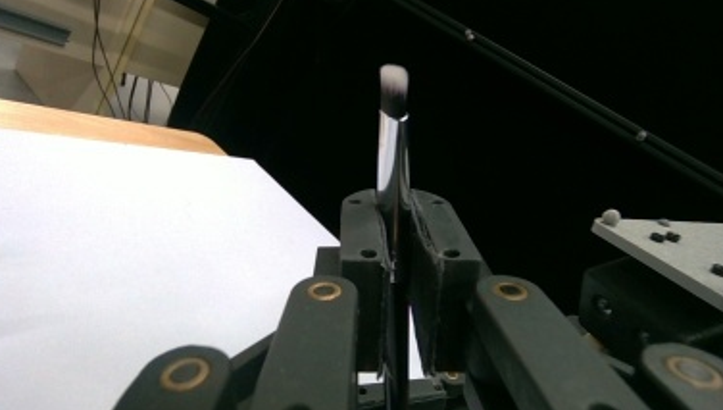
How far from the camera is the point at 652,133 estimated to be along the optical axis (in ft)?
3.229

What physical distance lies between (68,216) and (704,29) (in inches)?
48.29

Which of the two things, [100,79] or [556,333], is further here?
[100,79]

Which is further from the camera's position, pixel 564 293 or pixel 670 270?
pixel 564 293

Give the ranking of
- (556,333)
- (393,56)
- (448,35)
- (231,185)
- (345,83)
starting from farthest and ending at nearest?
(345,83) → (393,56) → (448,35) → (231,185) → (556,333)

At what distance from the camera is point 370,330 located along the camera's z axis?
0.268 feet

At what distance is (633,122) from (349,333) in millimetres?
1158

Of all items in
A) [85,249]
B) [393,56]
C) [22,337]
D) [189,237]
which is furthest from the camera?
[393,56]

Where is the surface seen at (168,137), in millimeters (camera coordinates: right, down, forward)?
(-265, -92, 563)

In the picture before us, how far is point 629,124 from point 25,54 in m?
2.185

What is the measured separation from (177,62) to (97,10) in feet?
1.202

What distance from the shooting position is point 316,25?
4.624ft

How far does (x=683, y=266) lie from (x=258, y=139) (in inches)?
60.15

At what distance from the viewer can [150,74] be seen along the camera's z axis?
5.190 feet

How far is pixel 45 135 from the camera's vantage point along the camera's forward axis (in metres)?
0.365

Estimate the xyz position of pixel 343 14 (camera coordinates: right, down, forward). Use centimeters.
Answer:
(-6.1, -62.4, 135.7)

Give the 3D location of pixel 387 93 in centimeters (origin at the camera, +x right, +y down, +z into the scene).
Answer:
(0.6, -2.4, 9.2)

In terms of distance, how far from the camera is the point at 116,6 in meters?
1.329

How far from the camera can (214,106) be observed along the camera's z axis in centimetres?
144.6

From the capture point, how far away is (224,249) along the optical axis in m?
0.379

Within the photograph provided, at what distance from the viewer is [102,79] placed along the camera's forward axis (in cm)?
145.6

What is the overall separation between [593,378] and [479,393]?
2.5 centimetres

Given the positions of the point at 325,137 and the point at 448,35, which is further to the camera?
the point at 325,137
